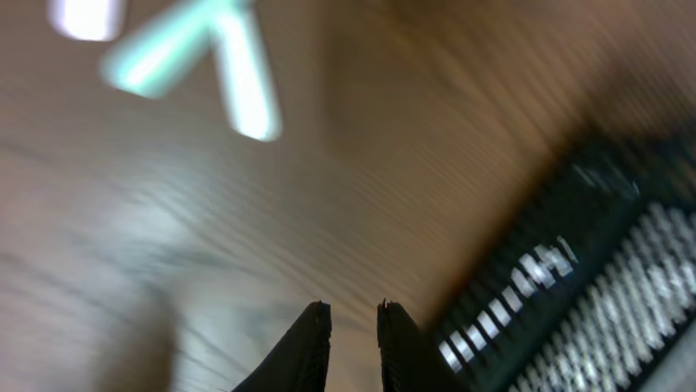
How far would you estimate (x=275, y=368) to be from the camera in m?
0.06

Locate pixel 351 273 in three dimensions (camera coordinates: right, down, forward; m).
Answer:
(0.001, 0.057, 0.266)

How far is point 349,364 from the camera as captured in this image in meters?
0.29

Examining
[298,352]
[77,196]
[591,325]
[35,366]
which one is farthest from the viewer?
[591,325]

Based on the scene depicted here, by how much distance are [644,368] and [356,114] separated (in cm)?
27.0

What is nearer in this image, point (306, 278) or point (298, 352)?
point (298, 352)

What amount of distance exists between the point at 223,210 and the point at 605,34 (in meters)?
0.30

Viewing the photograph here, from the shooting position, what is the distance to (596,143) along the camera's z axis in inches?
10.26

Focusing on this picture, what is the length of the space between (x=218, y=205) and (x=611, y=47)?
0.31 meters

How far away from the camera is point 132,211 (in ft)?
0.72

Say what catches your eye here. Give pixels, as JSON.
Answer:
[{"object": "tray", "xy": [545, 294]}]

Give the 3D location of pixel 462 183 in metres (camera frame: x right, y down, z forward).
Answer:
(0.084, -0.010, 0.267)

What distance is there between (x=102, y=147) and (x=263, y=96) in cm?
9.9

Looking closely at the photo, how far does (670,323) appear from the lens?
0.25 metres

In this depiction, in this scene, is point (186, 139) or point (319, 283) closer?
point (186, 139)

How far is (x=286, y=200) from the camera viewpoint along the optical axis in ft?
0.79

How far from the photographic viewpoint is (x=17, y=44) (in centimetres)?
18.6

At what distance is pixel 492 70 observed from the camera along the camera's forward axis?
249 millimetres
